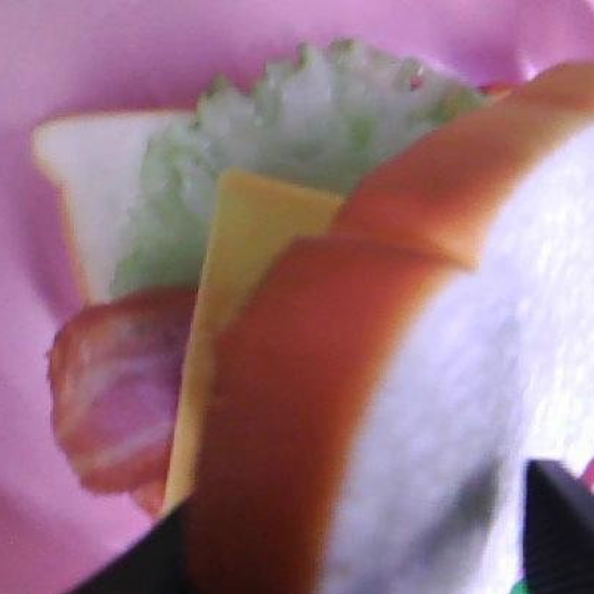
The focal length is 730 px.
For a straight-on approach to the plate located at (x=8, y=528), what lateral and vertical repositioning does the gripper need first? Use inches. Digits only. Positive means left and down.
(3.4, 1.3)
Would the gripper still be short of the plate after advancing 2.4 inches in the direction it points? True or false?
false
